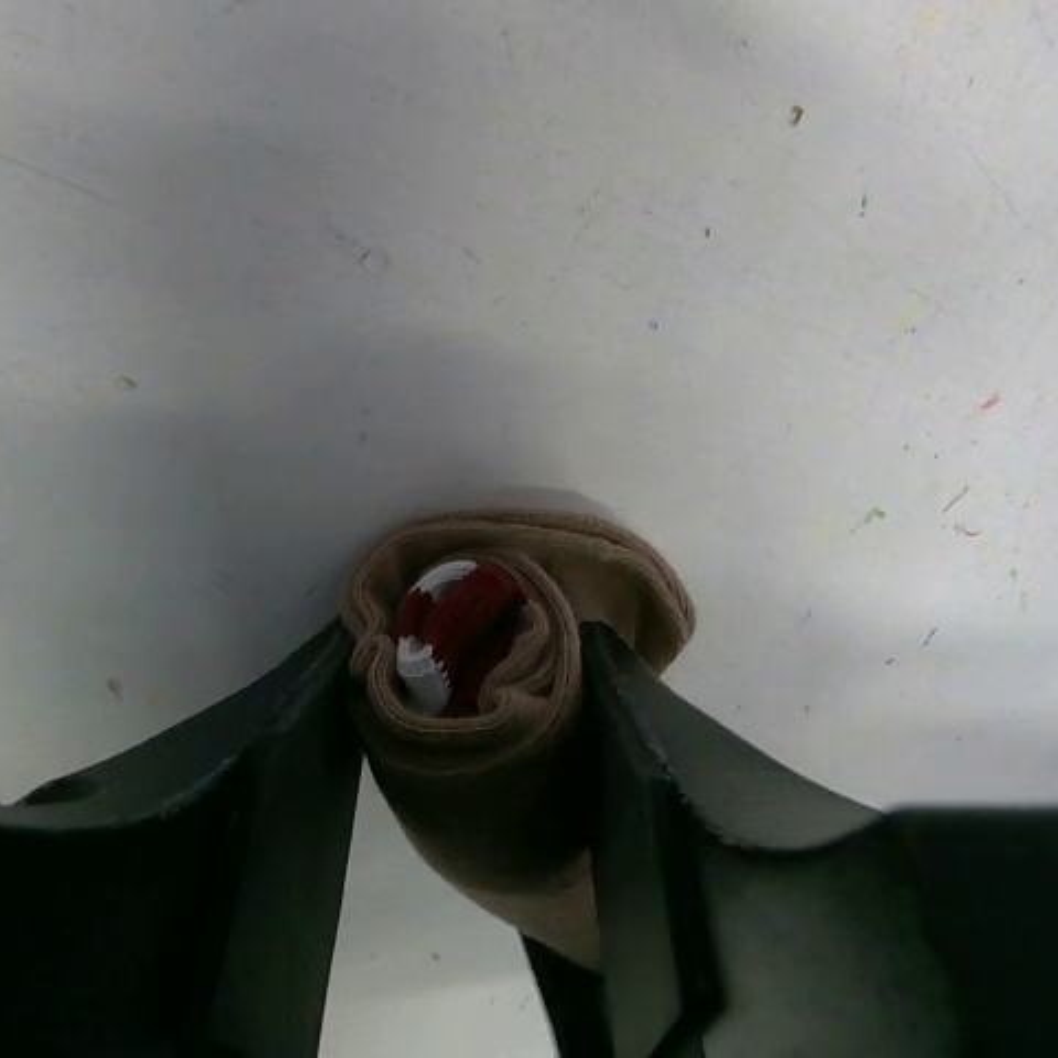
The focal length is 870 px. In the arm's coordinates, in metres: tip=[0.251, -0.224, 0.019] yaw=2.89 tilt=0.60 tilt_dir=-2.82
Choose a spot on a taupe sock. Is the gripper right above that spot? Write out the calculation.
Taupe sock: at (490, 792)
Going straight down, the gripper lands at: (473, 637)
Gap right in the picture ≈ -0.013 m
Gap up in the picture ≈ -0.003 m
Picture right, in the arm's axes = (cos(yaw), sin(yaw)) = (cos(2.89), sin(2.89)) = (-0.969, 0.249)
Picture up, in the arm's axes = (-sin(yaw), cos(yaw)) = (-0.249, -0.969)
Move = gap right × picture right + gap up × picture up = -0.013 × (-0.969, 0.249) + (-0.003) × (-0.249, -0.969) = (0.013, 0.000) m
Target = tip + move = (0.251, -0.224) + (0.013, 0.000) = (0.264, -0.224) m
Distance to move = √(0.013² + 0.000²) = 0.013 m
Lined up (within 0.02 m)? 0.013 < 0.02, so yes
